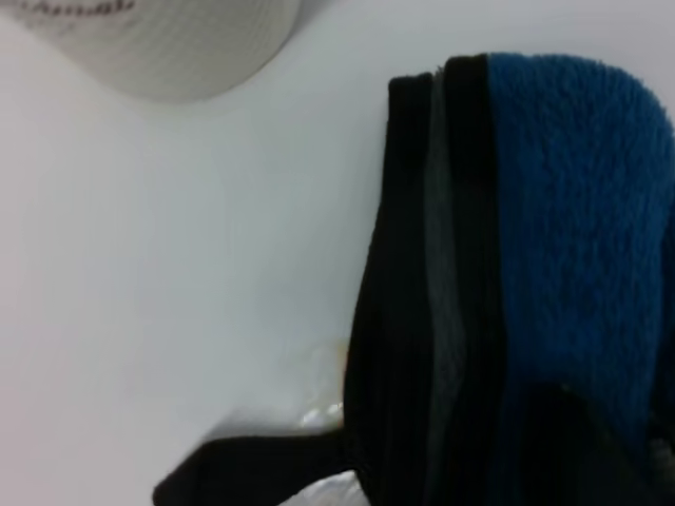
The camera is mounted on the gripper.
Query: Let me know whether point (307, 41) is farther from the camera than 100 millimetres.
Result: Yes.
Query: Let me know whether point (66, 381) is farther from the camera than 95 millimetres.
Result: Yes.
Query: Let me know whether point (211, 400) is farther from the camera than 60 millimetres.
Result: Yes.
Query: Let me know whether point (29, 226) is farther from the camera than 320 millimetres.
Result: No.
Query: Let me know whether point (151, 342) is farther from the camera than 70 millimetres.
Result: Yes.
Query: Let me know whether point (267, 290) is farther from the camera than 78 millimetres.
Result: Yes.
